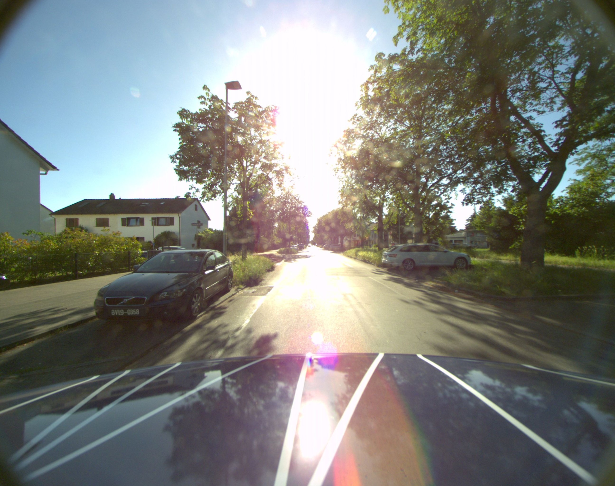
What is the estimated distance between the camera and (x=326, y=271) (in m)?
13.0

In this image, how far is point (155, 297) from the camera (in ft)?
13.3

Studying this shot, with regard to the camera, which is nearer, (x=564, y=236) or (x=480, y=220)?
(x=564, y=236)

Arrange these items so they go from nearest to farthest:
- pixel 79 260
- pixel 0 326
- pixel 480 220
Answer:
pixel 0 326, pixel 79 260, pixel 480 220

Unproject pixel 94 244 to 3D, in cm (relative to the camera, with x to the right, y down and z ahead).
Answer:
(-962, -6, 969)

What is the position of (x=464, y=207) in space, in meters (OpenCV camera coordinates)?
(8.57, -2.07, 11.87)

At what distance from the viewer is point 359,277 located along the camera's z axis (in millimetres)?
10942

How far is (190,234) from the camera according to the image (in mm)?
33034

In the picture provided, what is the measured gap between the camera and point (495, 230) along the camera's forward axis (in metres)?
19.7

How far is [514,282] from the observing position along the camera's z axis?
21.7ft

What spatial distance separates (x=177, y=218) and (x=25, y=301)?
90.1ft

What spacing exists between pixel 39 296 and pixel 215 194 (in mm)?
7373

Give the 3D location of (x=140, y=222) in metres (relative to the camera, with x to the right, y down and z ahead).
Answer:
(-23.97, -3.18, 30.74)

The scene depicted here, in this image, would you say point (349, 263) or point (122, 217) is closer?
point (349, 263)

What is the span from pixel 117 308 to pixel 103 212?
3769 centimetres

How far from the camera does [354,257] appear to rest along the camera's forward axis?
23.8 metres

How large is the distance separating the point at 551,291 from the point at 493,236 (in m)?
18.4

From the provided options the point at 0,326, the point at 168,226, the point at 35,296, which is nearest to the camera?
the point at 0,326

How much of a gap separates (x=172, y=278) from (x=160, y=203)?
35.2 metres

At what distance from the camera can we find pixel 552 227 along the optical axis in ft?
48.0

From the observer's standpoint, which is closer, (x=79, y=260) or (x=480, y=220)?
(x=79, y=260)

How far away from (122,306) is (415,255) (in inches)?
485

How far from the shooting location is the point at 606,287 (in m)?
5.98
